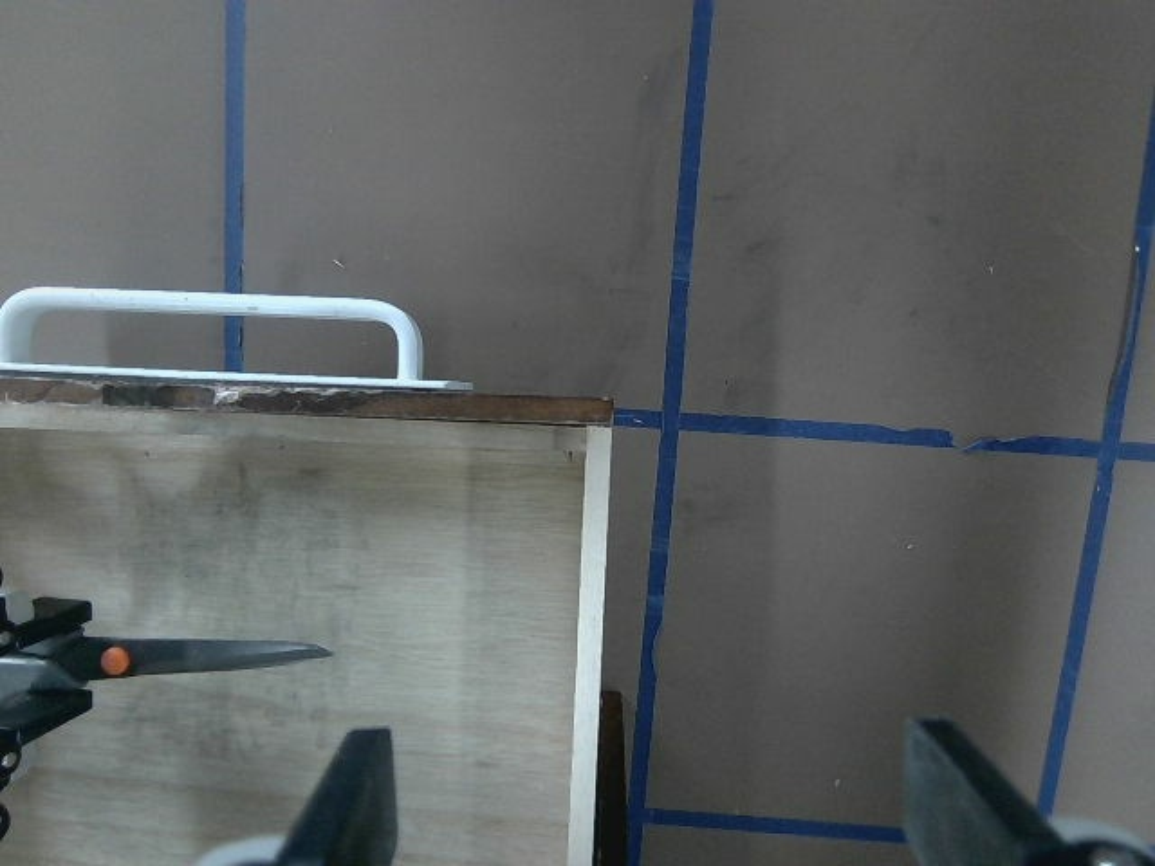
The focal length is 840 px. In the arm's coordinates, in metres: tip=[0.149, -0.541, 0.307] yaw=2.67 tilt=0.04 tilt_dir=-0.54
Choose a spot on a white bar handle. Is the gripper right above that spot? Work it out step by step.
White bar handle: pixel (26, 305)
Going straight down, the gripper lands at: (627, 485)
Error right in the picture ≈ -0.227 m
Error up in the picture ≈ 0.097 m
Picture right, in the arm's axes = (cos(yaw), sin(yaw)) = (cos(2.67), sin(2.67)) = (-0.891, 0.454)
Picture up, in the arm's axes = (-sin(yaw), cos(yaw)) = (-0.454, -0.891)
Move = error right · picture right + error up · picture up = -0.227 · (-0.891, 0.454) + 0.097 · (-0.454, -0.891) = (0.158, -0.189) m
Target = tip + move = (0.149, -0.541) + (0.158, -0.189) = (0.307, -0.730) m
Length of the move = √(0.158² + (-0.189)²) = 0.246 m
Lined up (within 0.02 m)? 0.246 ≥ 0.02, so no
